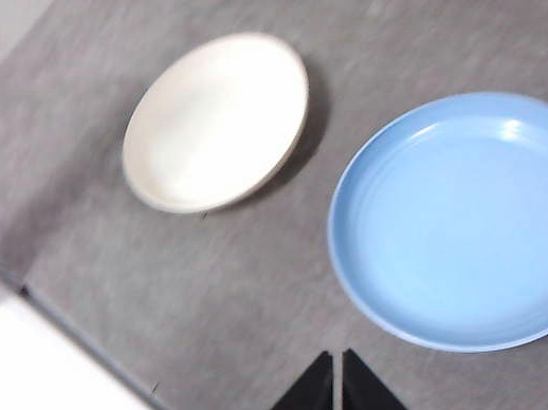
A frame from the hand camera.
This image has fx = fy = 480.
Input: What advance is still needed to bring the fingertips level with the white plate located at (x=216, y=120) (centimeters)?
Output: The forward distance from the fingertips along the approach axis to the white plate located at (x=216, y=120) is 39.5 centimeters.
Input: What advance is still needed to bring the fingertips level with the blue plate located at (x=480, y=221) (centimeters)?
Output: The forward distance from the fingertips along the approach axis to the blue plate located at (x=480, y=221) is 23.1 centimeters.
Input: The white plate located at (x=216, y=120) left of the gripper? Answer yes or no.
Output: yes
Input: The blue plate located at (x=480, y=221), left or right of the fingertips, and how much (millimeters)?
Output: To line the gripper up with the blue plate located at (x=480, y=221), it needs to move 107 millimeters right.
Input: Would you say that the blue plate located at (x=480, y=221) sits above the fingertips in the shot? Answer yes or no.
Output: Yes.
